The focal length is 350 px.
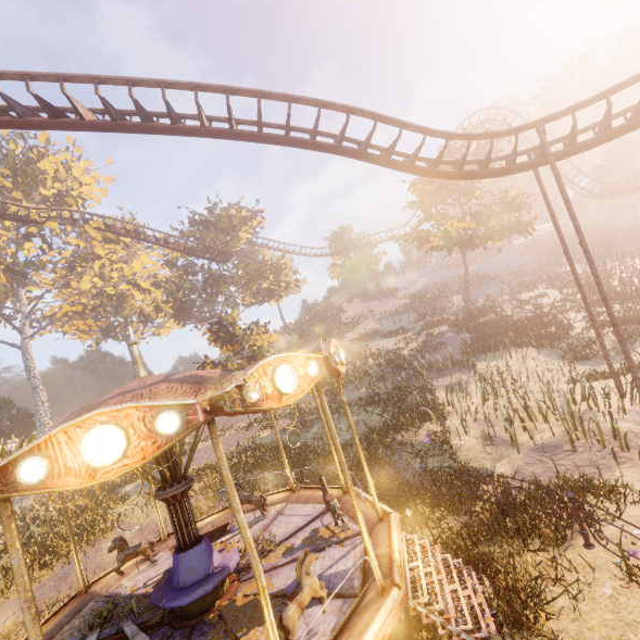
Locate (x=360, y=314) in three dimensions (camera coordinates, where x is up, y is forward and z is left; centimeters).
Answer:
(79, 4969, -582)

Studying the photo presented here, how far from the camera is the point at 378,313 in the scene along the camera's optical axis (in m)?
46.8

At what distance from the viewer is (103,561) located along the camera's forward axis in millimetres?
11044

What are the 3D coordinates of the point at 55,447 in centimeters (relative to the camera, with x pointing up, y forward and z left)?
(-117, 327, 243)

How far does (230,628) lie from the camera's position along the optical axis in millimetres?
5689

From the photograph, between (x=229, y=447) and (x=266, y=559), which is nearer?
(x=266, y=559)

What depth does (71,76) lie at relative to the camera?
9906 mm

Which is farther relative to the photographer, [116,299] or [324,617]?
[116,299]

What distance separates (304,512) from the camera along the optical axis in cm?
885

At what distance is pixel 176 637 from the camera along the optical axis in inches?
233

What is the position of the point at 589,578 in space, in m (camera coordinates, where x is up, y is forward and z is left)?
(-4.45, 5.93, -4.64)

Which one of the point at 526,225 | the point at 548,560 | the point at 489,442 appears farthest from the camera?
the point at 526,225

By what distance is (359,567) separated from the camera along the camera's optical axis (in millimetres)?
6046

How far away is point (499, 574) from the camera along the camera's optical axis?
6.42m

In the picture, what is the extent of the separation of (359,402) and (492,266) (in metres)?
38.9

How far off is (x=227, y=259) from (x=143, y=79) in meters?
26.0

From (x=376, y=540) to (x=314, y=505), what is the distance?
2805 millimetres

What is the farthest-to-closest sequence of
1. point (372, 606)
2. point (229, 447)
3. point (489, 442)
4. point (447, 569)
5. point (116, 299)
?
point (116, 299)
point (229, 447)
point (489, 442)
point (447, 569)
point (372, 606)

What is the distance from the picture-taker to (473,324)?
29371 millimetres

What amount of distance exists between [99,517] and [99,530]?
2.11 metres

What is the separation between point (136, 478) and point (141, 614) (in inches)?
553

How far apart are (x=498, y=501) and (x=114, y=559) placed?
1145 centimetres

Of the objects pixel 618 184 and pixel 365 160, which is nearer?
pixel 365 160
